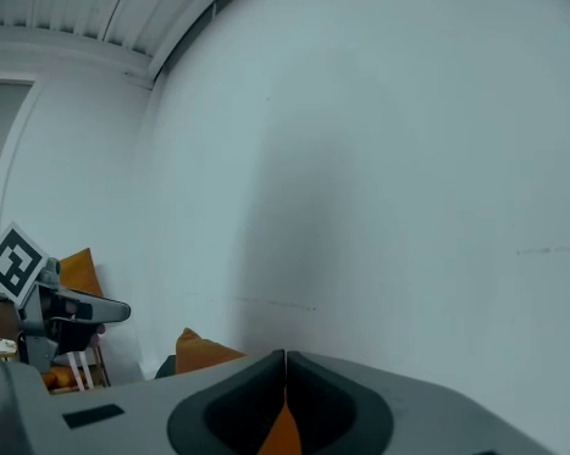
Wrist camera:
Q: Which is further into the scene, the point at column 295, row 281 or the point at column 427, row 261?
A: The farther one is the point at column 295, row 281.
Q: Compute the depth difference, the point at column 239, row 157 minus the point at column 433, row 305.
A: Estimated 26.2 cm.
Q: Quick one: the point at column 365, row 277 or the point at column 261, row 276, which is farther out from the camera?
A: The point at column 261, row 276 lies farther out.
Q: Between the point at column 365, row 277 and the point at column 295, row 281, what's the distance?
A: Close to 12.0 cm.
